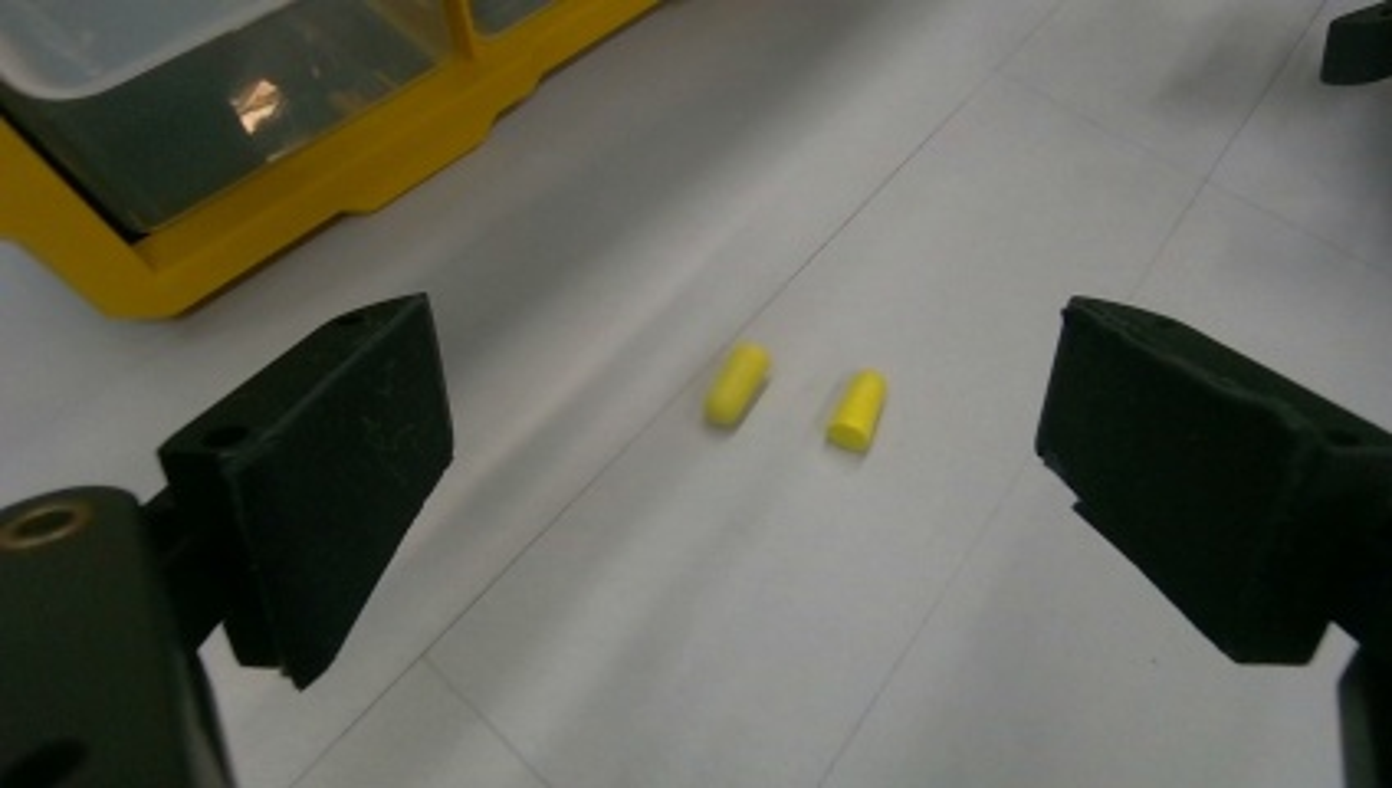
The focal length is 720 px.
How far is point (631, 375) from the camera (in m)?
0.217
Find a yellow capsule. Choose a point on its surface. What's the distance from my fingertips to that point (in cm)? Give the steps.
Where the fingertips would meet: pixel (727, 363), depth: about 10.8 cm
Yellow capsule: pixel (737, 385), depth: about 20.7 cm
Ahead = object depth - fingertip depth = 20.7 - 10.8 = 9.9 cm
Right of the fingertips: about 0.7 cm
Down from the fingertips: about 0.2 cm
Total distance = sqrt(ahead^2 + right^2 + down^2) = sqrt(9.9^2 + 0.7^2 + 0.2^2) = 9.9 cm
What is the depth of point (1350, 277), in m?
0.254
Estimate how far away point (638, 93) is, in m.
0.277
